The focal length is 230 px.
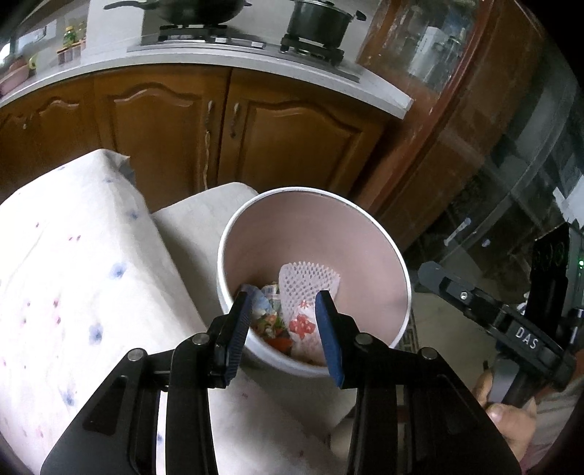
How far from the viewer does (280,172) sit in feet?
2.283

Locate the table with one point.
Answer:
(73, 263)

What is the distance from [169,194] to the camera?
0.755m

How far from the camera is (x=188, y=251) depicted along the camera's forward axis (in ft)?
1.431

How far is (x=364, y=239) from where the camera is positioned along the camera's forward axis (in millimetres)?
277

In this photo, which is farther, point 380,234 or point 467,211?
point 467,211

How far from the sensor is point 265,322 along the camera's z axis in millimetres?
283

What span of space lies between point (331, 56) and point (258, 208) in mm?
681

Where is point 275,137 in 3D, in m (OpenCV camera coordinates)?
(-0.017, -0.291, 0.597)

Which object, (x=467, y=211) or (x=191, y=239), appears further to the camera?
(x=467, y=211)

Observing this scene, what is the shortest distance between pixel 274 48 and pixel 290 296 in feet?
2.385

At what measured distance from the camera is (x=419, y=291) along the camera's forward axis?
1116 millimetres

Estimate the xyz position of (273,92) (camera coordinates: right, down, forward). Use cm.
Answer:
(-1.8, -37.6, 48.7)

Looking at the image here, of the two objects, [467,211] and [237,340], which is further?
[467,211]

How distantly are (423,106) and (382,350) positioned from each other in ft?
2.109

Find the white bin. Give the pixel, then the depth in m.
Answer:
[395,255], 0.238 m

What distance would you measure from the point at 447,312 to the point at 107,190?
1.610 metres

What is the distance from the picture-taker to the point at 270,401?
0.532 ft

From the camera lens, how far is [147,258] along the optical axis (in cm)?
19.0

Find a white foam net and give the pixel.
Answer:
(308, 279)

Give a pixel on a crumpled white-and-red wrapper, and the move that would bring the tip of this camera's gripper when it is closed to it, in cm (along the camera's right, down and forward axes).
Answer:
(302,325), offset (2.9, 7.8, 15.5)
